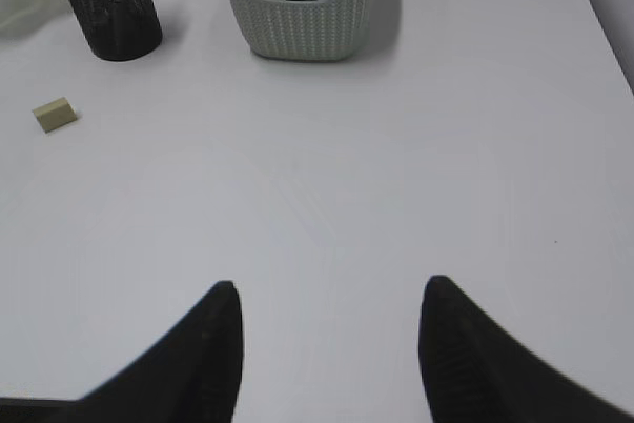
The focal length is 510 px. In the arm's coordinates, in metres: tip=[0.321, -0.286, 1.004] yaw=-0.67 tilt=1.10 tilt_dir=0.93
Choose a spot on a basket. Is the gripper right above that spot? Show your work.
Basket: at (326, 27)
Going straight down, the gripper lands: below the picture
Offset right in the picture ≈ -0.008 m
Offset up in the picture ≈ 0.388 m
Picture right, in the arm's axes = (cos(yaw), sin(yaw)) = (cos(-0.67), sin(-0.67)) = (0.784, -0.621)
Picture up, in the arm's axes = (-sin(yaw), cos(yaw)) = (0.621, 0.784)
Move = offset right × picture right + offset up × picture up = -0.008 × (0.784, -0.621) + 0.388 × (0.621, 0.784) = (0.235, 0.309) m
Goal = tip + move = (0.321, -0.286) + (0.235, 0.309) = (0.556, 0.023) m
Distance to move = √(0.235² + 0.309²) = 0.388 m
Lined up (within 0.02 m)? 0.388 ≥ 0.02, so no
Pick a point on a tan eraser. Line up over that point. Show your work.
Tan eraser: at (57, 114)
Going straight down, the gripper lands: below the picture
Offset right in the picture ≈ -0.254 m
Offset up in the picture ≈ 0.313 m
Picture right, in the arm's axes = (cos(yaw), sin(yaw)) = (cos(-0.67), sin(-0.67)) = (0.784, -0.621)
Picture up, in the arm's axes = (-sin(yaw), cos(yaw)) = (0.621, 0.784)
Move = offset right × picture right + offset up × picture up = -0.254 × (0.784, -0.621) + 0.313 × (0.621, 0.784) = (-0.005, 0.403) m
Goal = tip + move = (0.321, -0.286) + (-0.005, 0.403) = (0.316, 0.117) m
Distance to move = √((-0.005)² + 0.403²) = 0.403 m
Lined up before the move (within 0.02 m)? 0.403 ≥ 0.02, so no
